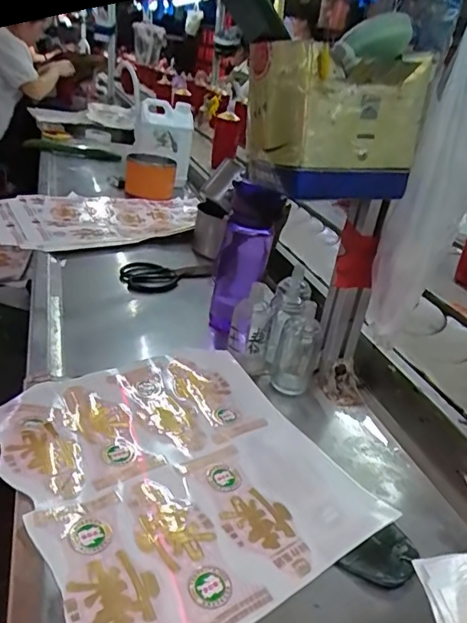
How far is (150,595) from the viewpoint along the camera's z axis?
37.0 centimetres

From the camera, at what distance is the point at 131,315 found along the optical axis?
153.2 cm

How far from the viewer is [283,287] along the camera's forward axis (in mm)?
672

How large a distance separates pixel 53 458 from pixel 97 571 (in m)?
0.12

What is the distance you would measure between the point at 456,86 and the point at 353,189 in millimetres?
125

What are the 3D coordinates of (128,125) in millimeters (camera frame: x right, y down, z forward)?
(-404, -716, 1871)

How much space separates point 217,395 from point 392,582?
279 millimetres

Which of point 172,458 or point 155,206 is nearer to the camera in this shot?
point 172,458

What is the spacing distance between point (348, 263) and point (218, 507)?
31.7 cm

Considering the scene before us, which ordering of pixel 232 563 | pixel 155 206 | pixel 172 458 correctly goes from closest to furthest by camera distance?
pixel 232 563 < pixel 172 458 < pixel 155 206

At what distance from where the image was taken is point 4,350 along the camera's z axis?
60.18 inches

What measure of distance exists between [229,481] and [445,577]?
21.2 centimetres

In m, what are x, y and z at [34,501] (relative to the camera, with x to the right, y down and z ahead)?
(-0.170, 0.163, 0.418)

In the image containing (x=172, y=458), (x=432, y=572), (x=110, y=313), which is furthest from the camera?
(x=110, y=313)

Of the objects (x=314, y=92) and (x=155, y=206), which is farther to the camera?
(x=155, y=206)

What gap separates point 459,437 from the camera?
558 mm

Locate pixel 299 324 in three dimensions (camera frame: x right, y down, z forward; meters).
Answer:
(0.084, 0.017, 0.620)

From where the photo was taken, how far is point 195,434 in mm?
541

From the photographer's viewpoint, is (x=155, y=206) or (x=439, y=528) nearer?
(x=439, y=528)

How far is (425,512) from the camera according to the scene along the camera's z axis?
50.0 centimetres

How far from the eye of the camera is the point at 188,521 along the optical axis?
1.423 ft

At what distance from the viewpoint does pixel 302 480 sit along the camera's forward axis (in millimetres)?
500

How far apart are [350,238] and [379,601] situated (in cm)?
38.2
